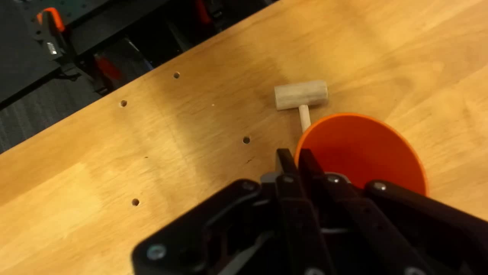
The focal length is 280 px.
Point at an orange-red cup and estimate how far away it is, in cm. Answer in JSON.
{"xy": [366, 147], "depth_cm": 19.1}
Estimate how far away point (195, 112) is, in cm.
36.8
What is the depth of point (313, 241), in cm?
8.1
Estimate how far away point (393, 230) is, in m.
0.087
